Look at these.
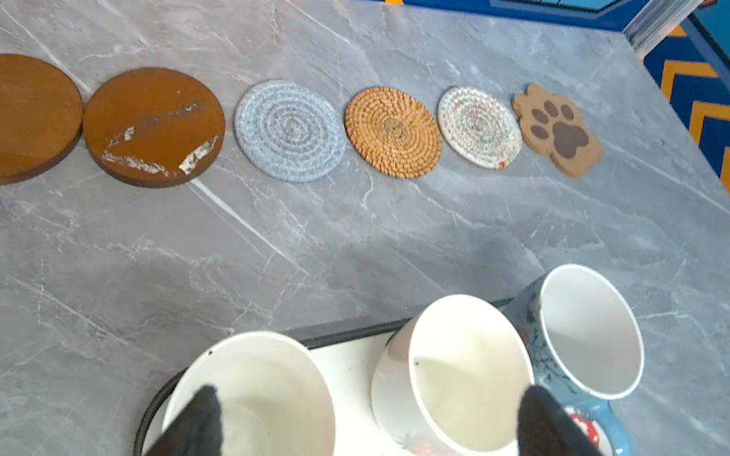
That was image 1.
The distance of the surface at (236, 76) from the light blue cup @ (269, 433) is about 29.5 centimetres.
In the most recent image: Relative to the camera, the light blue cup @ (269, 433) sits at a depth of 32.5 centimetres.
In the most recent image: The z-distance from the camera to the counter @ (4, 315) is 31.8 centimetres.
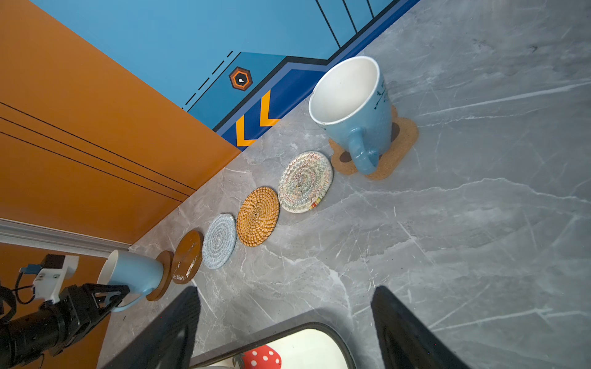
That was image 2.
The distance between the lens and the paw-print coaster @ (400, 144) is 27.2 centimetres.
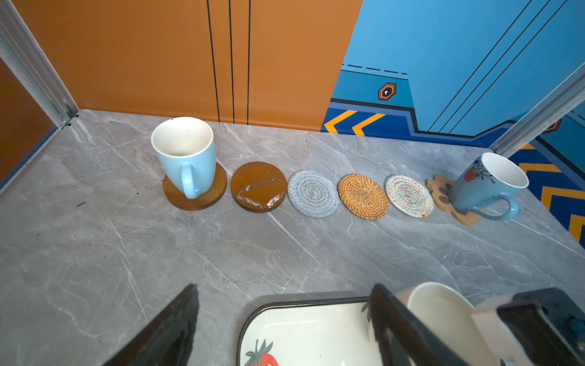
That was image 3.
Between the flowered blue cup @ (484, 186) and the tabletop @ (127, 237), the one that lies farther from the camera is the flowered blue cup.
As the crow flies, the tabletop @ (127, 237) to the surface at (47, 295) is 9.6 centimetres.
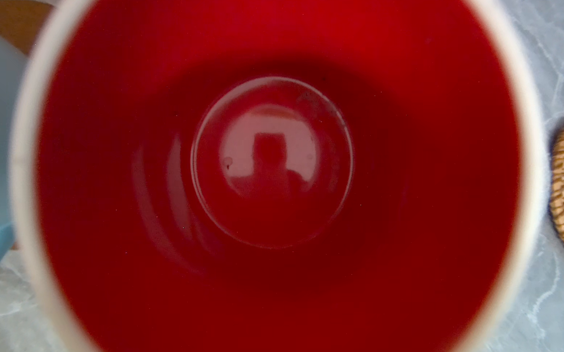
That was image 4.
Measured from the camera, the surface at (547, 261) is 15.3 centimetres away.
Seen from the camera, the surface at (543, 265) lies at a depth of 15.3 centimetres.
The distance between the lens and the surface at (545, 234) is 15.2 centimetres.
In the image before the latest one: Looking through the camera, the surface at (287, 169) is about 44.7 centimetres away.
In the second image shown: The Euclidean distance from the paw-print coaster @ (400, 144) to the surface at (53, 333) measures 56.7 centimetres.
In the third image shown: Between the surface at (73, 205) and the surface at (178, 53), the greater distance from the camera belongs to the surface at (178, 53).
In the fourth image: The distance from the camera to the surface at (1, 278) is 12.3 centimetres.
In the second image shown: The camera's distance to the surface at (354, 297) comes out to 23.8 centimetres.
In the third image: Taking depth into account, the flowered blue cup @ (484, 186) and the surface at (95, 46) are 78.2 centimetres apart.
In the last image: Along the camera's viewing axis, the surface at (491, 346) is 15.2 centimetres out.
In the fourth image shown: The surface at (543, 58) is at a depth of 14.7 centimetres.
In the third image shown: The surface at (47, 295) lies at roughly 25.7 centimetres from the camera.
